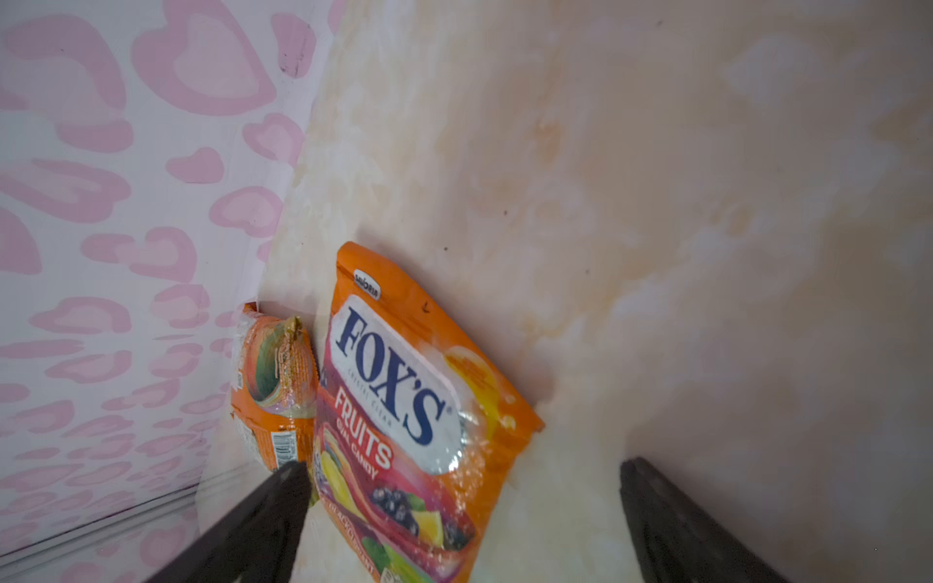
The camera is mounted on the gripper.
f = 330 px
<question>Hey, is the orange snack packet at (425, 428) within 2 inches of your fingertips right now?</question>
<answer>Yes</answer>
